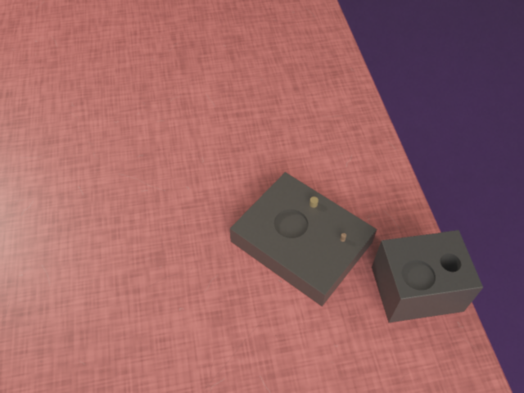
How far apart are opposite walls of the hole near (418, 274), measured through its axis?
approx. 3.1 centimeters
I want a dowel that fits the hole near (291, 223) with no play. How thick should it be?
approx. 3.5 centimeters
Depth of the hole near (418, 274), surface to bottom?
approx. 0.4 centimeters
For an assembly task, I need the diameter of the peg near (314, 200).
approx. 0.8 centimeters
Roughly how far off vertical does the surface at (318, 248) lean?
approx. 90 deg
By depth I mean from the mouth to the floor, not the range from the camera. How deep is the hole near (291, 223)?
approx. 0.5 centimeters
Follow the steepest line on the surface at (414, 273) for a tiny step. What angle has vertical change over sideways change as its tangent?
approx. 0 deg
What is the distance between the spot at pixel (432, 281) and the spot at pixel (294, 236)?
approx. 14.2 centimeters
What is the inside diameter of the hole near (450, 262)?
approx. 1.9 centimeters
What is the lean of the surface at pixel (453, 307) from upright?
approx. 0 deg
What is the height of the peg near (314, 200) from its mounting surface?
approx. 0.8 centimeters
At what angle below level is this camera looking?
approx. 55 deg
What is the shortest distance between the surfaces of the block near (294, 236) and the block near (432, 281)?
approx. 1.5 centimeters
